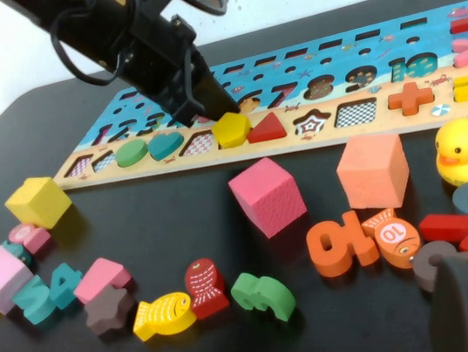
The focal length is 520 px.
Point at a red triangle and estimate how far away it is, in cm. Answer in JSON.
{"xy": [269, 129], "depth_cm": 39.1}
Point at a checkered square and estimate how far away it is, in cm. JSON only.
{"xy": [356, 113], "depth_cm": 37.4}
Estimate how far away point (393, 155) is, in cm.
29.2
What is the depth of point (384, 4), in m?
0.487
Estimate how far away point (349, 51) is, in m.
0.439
